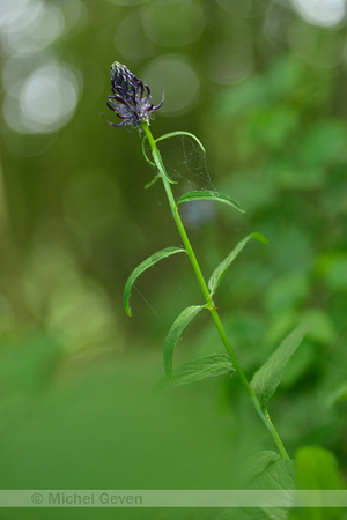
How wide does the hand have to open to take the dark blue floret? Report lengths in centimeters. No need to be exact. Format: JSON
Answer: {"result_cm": 3}
